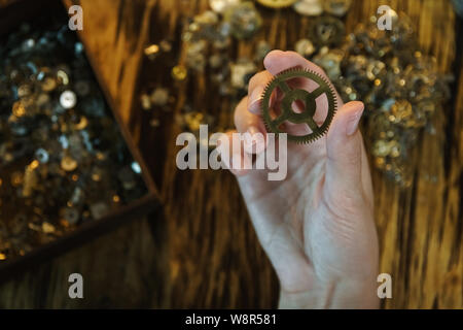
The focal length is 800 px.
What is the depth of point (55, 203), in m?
0.69
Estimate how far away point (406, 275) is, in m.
0.67
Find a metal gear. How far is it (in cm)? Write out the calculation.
Pixel: (301, 97)
Endpoints: (265, 89), (331, 119)
Size in pixels = √((331 − 265)² + (119 − 89)²) = 72 px
True size ≈ 4.9 cm
Depth = focal length × true size / size in pixels = 800 × 4.9 / 72 = 54.4 cm
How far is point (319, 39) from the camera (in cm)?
69.5
